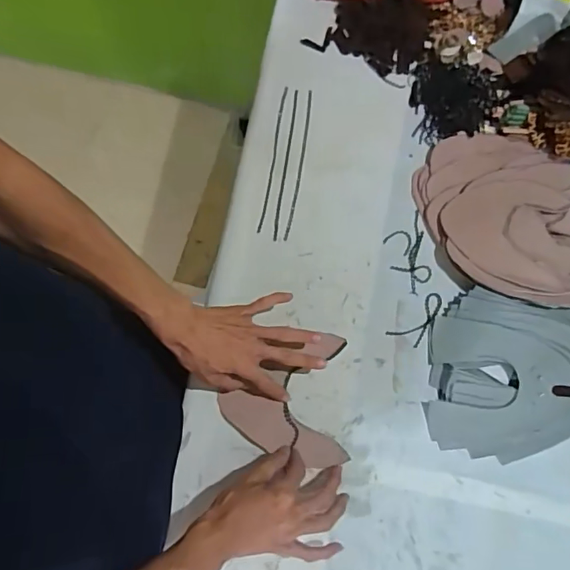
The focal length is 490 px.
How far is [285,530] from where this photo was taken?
1.688ft

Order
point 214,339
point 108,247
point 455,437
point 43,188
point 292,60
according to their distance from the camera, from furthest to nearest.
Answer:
1. point 292,60
2. point 455,437
3. point 214,339
4. point 108,247
5. point 43,188

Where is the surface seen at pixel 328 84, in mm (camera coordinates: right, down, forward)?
(67, -307, 749)

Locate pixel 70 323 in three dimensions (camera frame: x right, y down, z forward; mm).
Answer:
(-154, 27, 351)

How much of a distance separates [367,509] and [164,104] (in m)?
1.461

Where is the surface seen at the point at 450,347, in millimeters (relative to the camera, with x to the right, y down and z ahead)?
(215, 81, 637)

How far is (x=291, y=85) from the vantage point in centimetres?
74.1

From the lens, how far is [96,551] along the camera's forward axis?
367mm

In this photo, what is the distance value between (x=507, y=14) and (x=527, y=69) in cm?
9.9

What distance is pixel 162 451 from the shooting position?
53.4 centimetres

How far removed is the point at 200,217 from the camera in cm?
151.3

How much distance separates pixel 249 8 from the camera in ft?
5.358

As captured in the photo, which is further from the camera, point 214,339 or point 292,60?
point 292,60

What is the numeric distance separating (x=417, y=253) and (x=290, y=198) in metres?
0.194

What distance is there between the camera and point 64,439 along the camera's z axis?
0.332 m

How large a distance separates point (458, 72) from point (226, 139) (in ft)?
3.188

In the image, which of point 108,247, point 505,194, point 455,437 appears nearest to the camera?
point 108,247

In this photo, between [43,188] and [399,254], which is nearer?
[43,188]

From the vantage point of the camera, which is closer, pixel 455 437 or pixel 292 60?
pixel 455 437

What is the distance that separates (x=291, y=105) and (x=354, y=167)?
13.6 cm

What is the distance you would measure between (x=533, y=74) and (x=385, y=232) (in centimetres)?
31.6

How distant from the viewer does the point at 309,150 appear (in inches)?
28.60

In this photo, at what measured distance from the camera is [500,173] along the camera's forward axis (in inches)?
27.18
